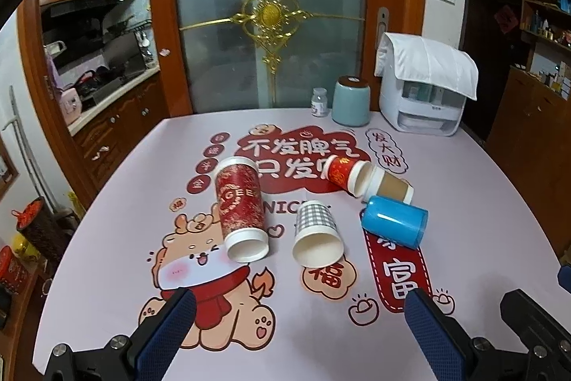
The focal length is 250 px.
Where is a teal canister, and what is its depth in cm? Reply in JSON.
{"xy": [351, 101], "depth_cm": 61.5}
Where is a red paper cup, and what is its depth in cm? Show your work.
Pixel: (238, 186)
Edge pixels: (219, 213), (262, 206)
Size in the image = √((262 − 219)² + (213 − 206)²) = 44 px
Physical size ≈ 6.6 cm
Depth = focal length × physical size ÷ size in the image = 250 × 6.6 ÷ 44 = 37.5 cm
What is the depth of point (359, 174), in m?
0.424
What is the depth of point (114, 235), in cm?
39.8
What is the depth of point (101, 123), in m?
1.109
